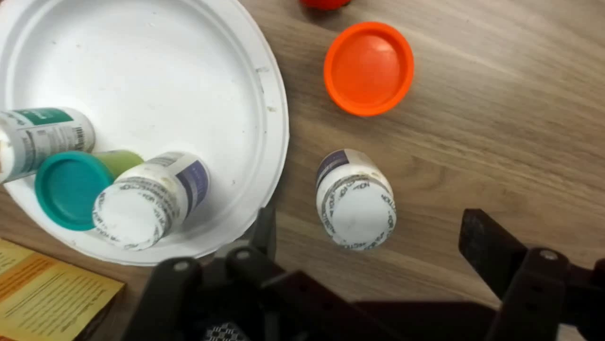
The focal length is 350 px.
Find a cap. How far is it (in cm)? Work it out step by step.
Pixel: (368, 65)
Endpoints: (369, 22), (369, 116)
Span in the image = 116 − 22 = 94 px
True span ≈ 5.1 cm
Depth = focal length × true span ÷ span in the image = 350 × 5.1 ÷ 94 = 19.0 cm
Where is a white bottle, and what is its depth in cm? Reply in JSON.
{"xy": [356, 202], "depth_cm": 18.4}
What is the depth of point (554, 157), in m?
0.260
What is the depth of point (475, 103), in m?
0.253
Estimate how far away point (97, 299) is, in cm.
26.6
